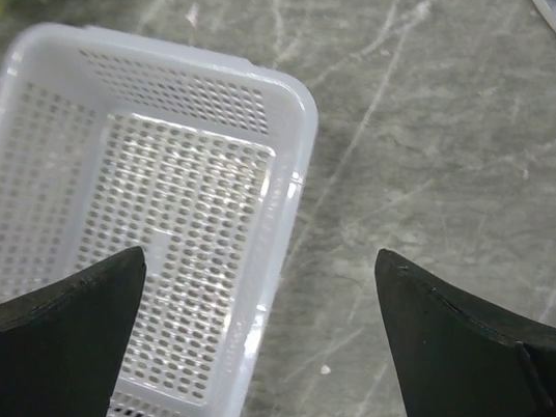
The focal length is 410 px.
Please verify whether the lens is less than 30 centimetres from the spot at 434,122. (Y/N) N.
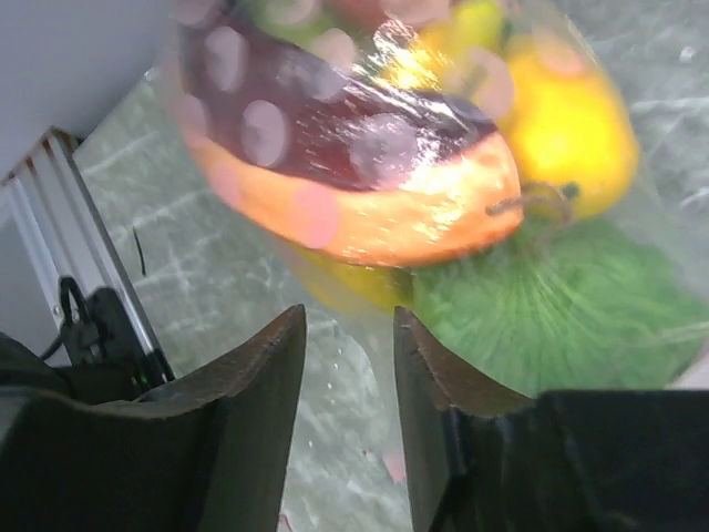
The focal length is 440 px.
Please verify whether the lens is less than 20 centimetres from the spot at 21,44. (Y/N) N.
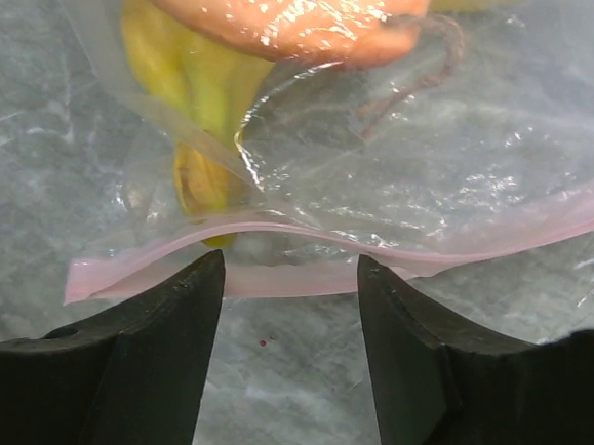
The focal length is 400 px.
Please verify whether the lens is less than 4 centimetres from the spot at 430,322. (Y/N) N.
